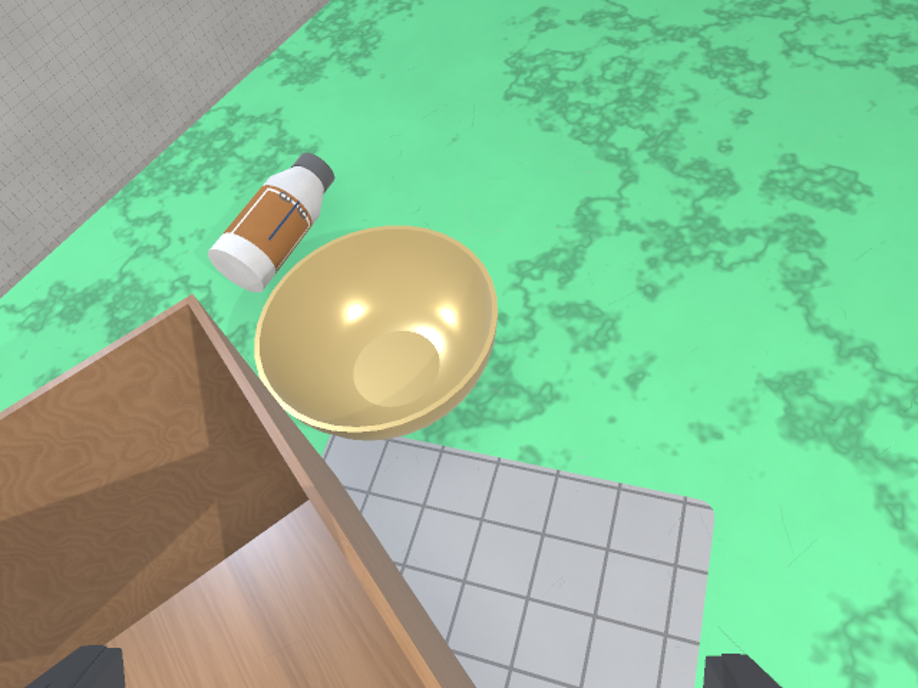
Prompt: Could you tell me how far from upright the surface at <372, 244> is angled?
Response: 12°.

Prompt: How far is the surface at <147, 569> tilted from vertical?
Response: 0°.

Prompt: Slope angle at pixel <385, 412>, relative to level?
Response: 11°.

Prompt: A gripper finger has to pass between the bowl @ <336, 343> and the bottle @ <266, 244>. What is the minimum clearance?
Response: 5 centimeters.

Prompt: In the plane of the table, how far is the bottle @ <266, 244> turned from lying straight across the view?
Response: 63°.

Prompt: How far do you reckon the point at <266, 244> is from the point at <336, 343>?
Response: 9 centimeters.

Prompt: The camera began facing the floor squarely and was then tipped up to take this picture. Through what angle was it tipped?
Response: 34°.

